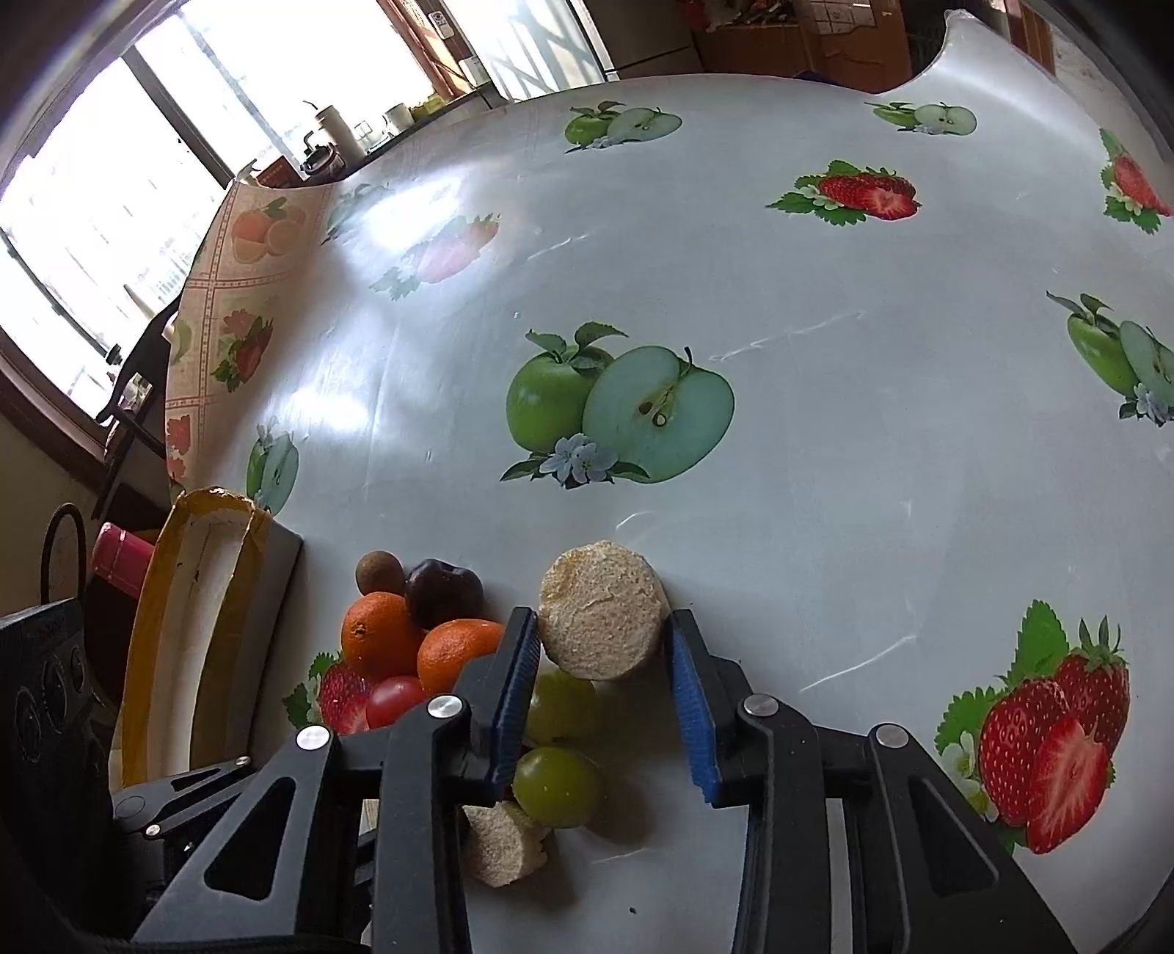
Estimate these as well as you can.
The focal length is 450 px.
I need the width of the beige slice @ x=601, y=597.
Close to 0.034m.

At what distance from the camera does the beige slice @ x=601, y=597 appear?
Roughly 0.117m from the viewpoint.

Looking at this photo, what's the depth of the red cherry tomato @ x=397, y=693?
Maybe 0.131m.

